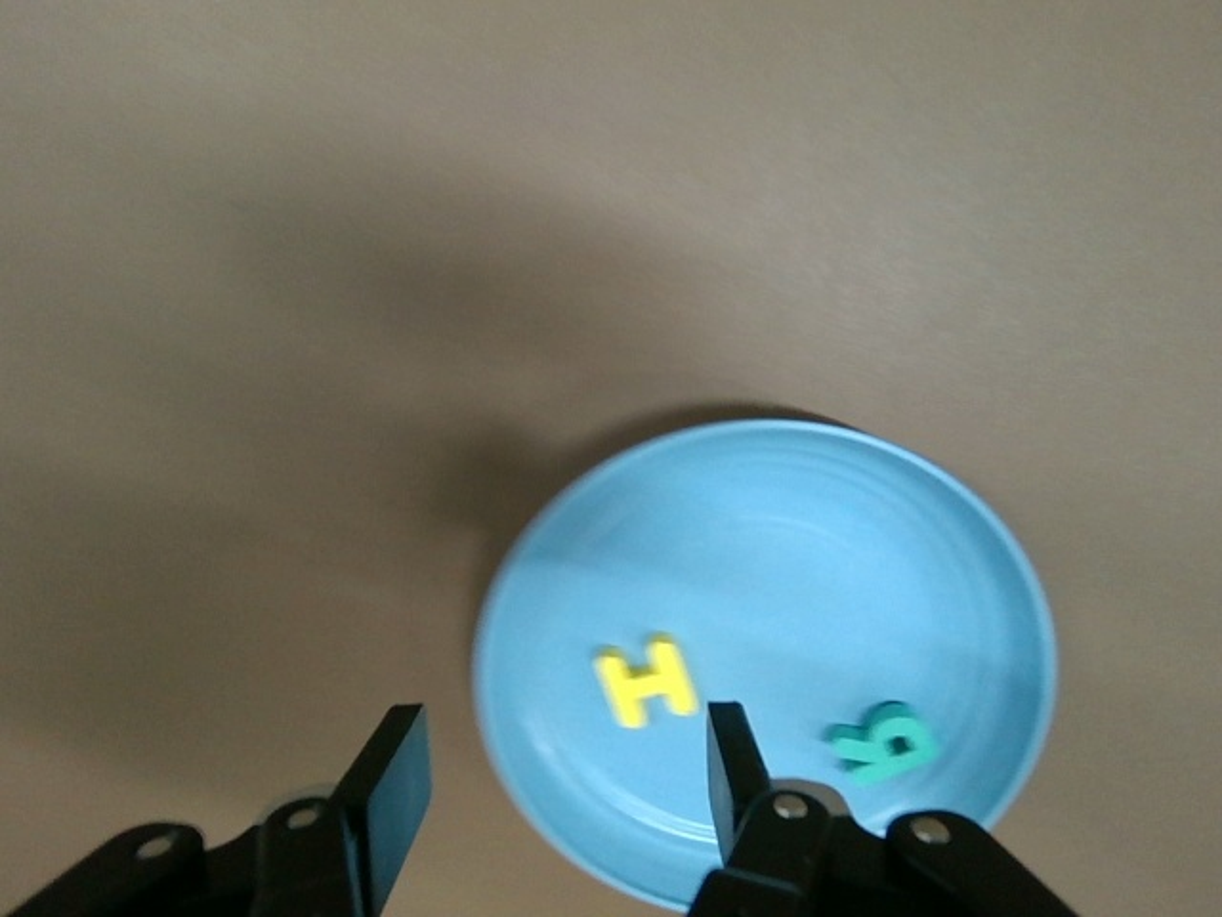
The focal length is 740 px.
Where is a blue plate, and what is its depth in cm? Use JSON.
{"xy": [799, 572], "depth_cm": 26.4}
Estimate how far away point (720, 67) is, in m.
0.224
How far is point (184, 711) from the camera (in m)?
0.300
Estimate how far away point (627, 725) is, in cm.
27.6
